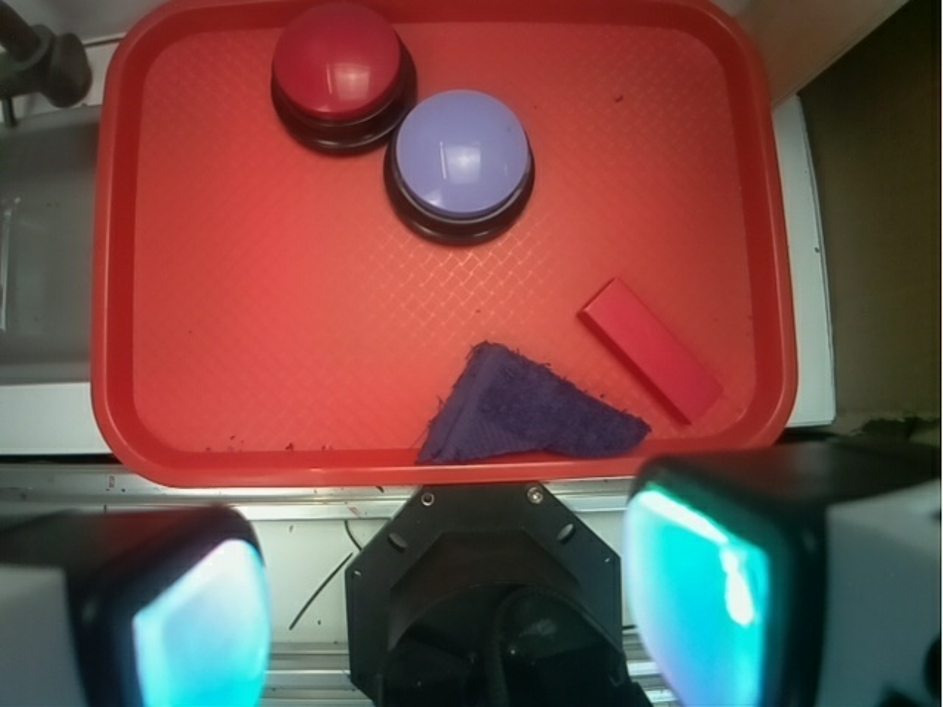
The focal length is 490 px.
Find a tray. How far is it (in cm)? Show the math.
Position in the image: (264, 368)
Opposite edges: (96, 243), (786, 243)
Apparent size = 786 - 96 = 690 px
Physical size ≈ 41.4 cm
Depth = focal length × physical size / apparent size = 490 × 41.4 / 690 = 29.4 cm
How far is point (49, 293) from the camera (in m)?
0.302
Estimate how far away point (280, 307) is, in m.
0.290
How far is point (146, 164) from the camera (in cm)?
29.3
